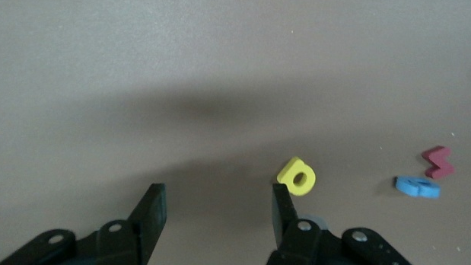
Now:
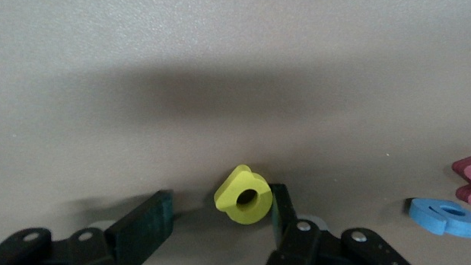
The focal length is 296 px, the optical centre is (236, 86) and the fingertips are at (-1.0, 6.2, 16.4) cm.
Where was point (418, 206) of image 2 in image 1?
[401, 180]
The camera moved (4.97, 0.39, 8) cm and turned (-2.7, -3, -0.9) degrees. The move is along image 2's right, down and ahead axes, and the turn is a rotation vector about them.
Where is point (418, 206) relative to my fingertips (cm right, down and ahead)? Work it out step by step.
Match in image 1: (401, 180)
Lens distortion: small
With the camera's turn undone = (401, 180) rotated by (2.7, 3, 0.9) degrees = (418, 170)
Disparity in y = 170 - 206 = -36 px
Pixels from centre = 170 - 86 = 84 px
Depth = (focal length × move down - pixels from centre × move ahead) / disparity = (296 × 0.39 - 84 × 8) / (-36) = (115.44 - 672) / (-36) = -556.56 / (-36) = 15.5 cm
Right of the camera = (x - centre x) × depth / focal length = (418 - 236) × 15.5 / 296 = 9.5 cm
Down from the camera = (y - centre y) × depth / focal length = (206 - 86) × 15.5 / 296 = 6.3 cm
Offset = (right, down, depth) - fingertips = (9.5, 6.3, 15.5) - (-1.0, 6.2, 16.4) = (10.5, 0.1, -0.9) cm
Between the fingers? no
